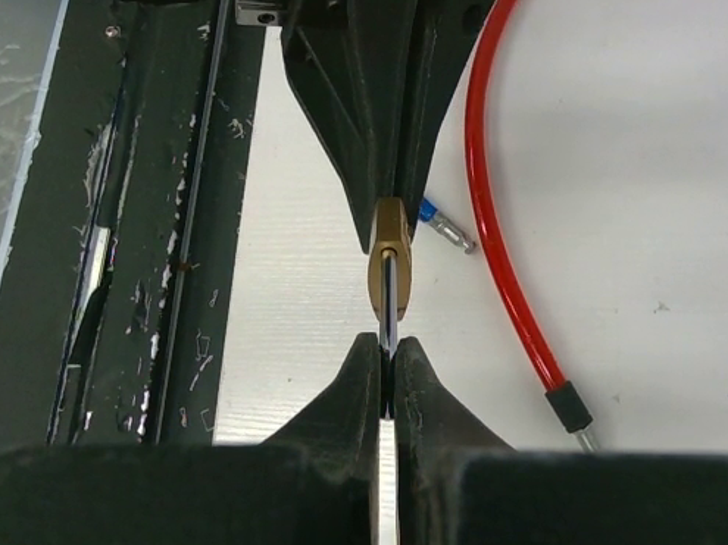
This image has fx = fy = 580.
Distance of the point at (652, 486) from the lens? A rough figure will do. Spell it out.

Three centimetres.

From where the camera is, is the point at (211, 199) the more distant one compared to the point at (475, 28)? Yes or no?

Yes.

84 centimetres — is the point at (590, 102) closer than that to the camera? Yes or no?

Yes.

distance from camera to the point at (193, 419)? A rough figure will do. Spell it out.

Thirty-seven centimetres.

